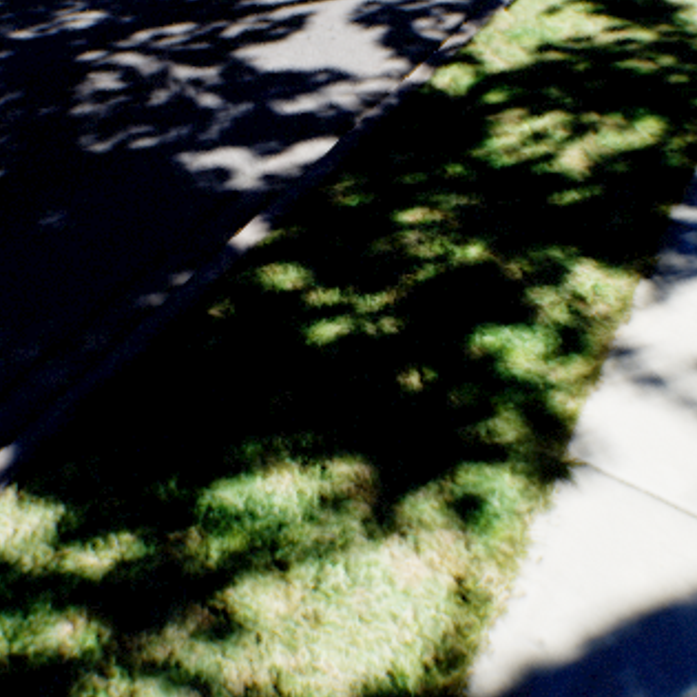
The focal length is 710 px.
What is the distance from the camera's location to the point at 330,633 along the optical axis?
2.64 m

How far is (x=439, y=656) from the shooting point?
102 inches

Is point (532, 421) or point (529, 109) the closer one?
point (532, 421)

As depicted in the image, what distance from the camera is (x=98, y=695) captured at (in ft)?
8.26

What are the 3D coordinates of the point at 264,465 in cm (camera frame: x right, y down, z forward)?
(-36, 48, 307)

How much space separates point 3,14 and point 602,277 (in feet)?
20.1

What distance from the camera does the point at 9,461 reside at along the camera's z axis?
10.2 feet

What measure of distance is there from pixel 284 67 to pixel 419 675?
4651 mm

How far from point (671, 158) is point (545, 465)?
2507 millimetres

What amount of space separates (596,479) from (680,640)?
2.06 feet

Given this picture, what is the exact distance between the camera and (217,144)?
4.88m

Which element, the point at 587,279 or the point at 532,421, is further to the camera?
the point at 587,279

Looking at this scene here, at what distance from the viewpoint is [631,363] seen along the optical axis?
3.39 meters

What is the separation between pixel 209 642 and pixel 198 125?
3.68 meters

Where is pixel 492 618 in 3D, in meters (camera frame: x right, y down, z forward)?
(0.50, 0.93, 2.67)

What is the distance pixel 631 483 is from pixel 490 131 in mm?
2635

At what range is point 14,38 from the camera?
19.9 feet

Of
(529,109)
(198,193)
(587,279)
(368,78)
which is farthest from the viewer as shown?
(368,78)

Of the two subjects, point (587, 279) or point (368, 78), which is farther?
point (368, 78)

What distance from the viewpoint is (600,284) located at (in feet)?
12.2

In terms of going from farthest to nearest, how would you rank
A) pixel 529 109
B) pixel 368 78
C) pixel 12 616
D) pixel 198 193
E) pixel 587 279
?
pixel 368 78, pixel 529 109, pixel 198 193, pixel 587 279, pixel 12 616

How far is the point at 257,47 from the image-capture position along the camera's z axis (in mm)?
5843

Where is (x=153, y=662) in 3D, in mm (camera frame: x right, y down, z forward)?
(-680, 1066, 2582)
